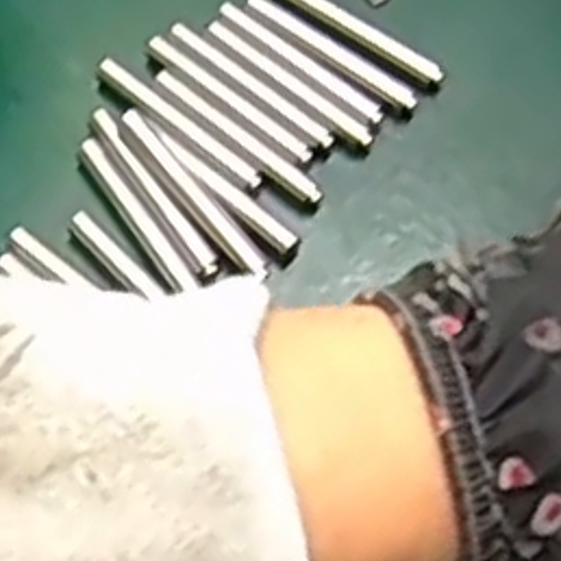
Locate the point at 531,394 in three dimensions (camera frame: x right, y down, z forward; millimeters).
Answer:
(45, 20, 243)

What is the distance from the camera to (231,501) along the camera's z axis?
23.1cm

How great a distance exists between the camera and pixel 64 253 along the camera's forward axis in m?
0.338

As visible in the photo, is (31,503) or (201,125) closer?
(31,503)

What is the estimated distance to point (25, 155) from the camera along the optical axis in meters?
0.352

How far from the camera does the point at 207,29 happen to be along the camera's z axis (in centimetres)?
37.4

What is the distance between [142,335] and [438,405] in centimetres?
5.6

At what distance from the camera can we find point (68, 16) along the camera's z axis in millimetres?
377

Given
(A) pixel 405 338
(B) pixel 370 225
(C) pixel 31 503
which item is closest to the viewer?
(C) pixel 31 503

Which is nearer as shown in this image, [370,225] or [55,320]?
[55,320]

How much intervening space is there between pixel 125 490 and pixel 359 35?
0.188 m

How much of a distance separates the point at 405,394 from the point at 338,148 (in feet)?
0.429

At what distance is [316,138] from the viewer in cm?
35.9

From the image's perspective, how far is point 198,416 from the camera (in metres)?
0.236

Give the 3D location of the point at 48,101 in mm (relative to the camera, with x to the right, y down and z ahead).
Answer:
(-66, -51, 362)

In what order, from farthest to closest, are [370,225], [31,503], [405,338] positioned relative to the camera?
[370,225], [405,338], [31,503]

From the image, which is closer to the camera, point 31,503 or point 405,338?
point 31,503

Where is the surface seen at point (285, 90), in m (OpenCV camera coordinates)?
(0.002, -0.054, 0.366)

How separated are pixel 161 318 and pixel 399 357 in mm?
46

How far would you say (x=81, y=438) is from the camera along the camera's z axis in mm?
234

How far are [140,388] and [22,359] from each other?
2.3 centimetres

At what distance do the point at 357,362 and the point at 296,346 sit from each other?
0.48 inches

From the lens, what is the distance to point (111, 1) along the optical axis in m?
0.379
